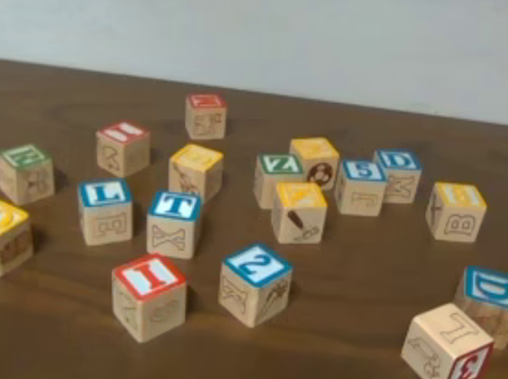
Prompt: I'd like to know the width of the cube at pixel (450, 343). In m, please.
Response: 0.05

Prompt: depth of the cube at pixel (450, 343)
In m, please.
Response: 0.30

